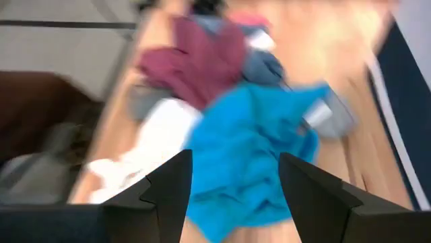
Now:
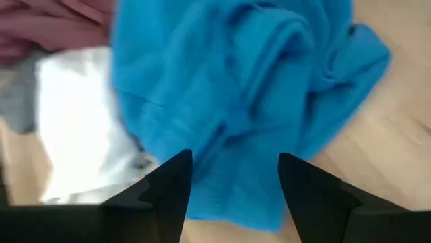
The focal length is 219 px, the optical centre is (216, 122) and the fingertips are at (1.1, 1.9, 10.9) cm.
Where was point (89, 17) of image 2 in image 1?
[201, 96]
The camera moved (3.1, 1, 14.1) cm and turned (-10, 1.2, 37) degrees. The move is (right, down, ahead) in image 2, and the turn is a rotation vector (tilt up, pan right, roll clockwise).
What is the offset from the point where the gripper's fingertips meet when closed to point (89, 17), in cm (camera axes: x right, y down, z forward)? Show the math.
Same point in image 1: (201, 96)
Lens distortion: small
With the camera's turn undone = (201, 96) rotated by (10, -1.2, -37) degrees = (171, 75)
Shift in x = 171 − 89 = 82 px
Pixels from centre = 171 − 216 = -45 px
Depth = (focal length × move right − pixels from centre × move ahead) / shift = (219 × 3.1 − (-45) × 14.1) / 82 = (678.9 − (-634.5)) / 82 = 1313.4 / 82 = 16.0 cm
Right of the camera ≈ -9.4 cm
Down from the camera ≈ -7.8 cm
From the fingertips = (right, down, depth) − fingertips = (-9.4, -7.8, 16.0) − (1.1, 1.9, 10.9) = (-10.5, -9.7, 5.1) cm
Between the fingers? no
